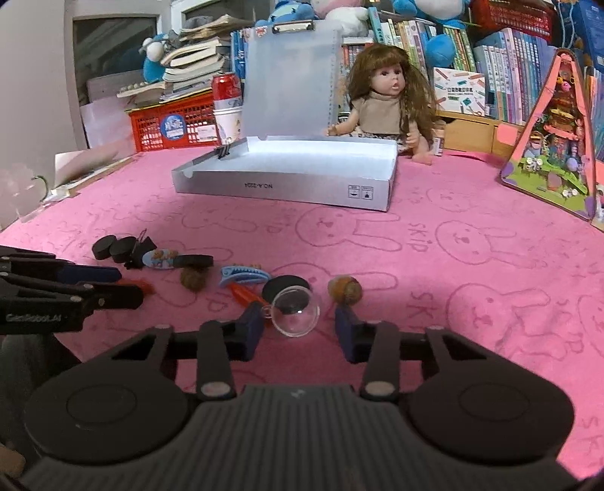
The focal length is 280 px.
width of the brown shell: 21 mm
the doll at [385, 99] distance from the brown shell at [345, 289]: 431 mm
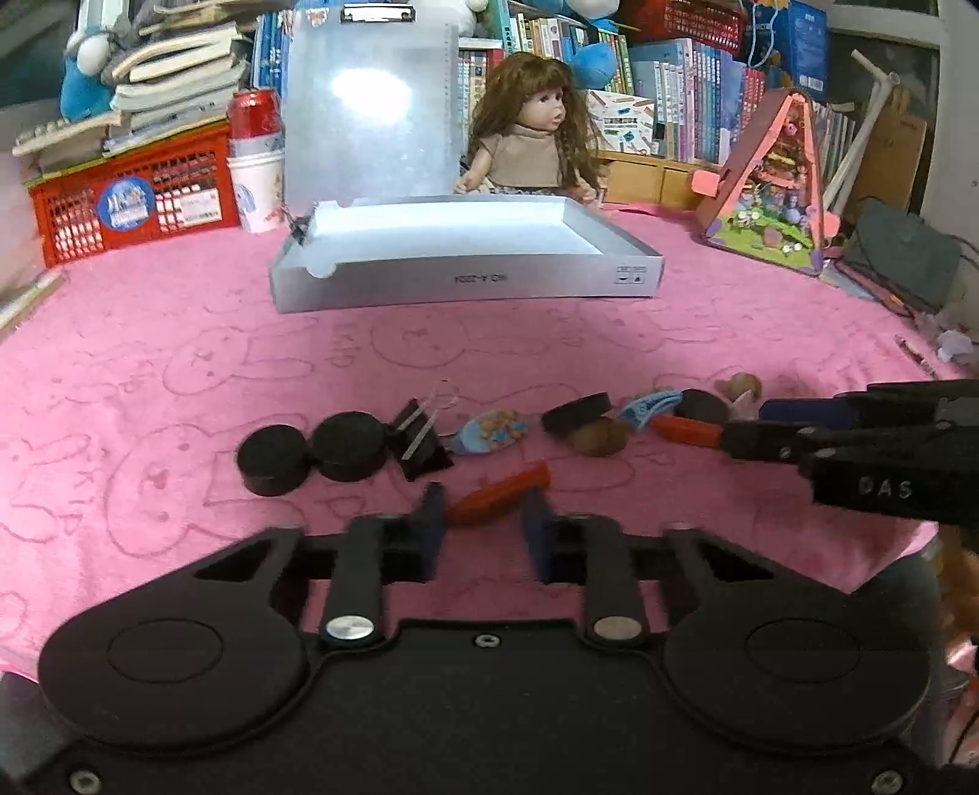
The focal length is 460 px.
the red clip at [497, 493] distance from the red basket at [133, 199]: 654 mm
